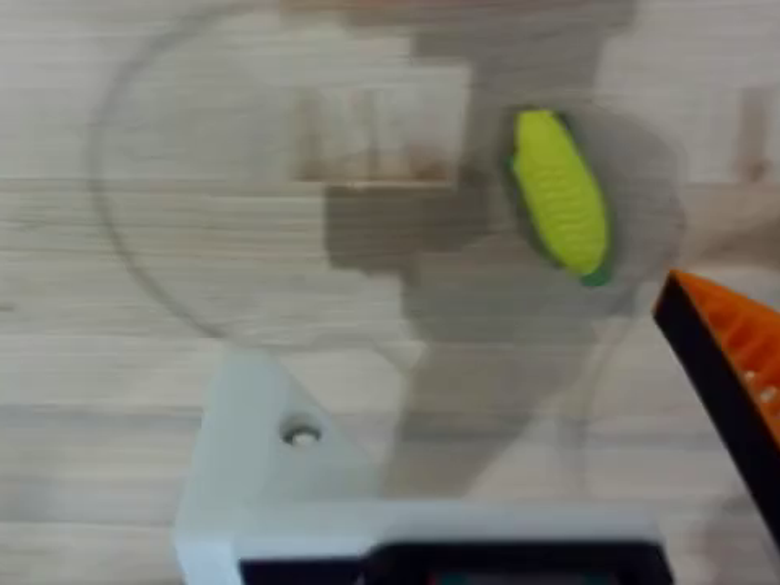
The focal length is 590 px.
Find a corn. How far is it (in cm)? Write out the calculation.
Pixel: (563, 189)
Endpoints: (527, 109), (596, 285)
Size in pixels = √((596 - 527)² + (285 - 109)²) = 189 px
Actual size ≈ 10.0 cm
Depth = focal length · actual size / size in pixels = 590 · 10.0 / 189 = 31.2 cm
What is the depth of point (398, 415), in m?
0.350
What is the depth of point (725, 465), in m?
0.347
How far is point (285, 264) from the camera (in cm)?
33.3
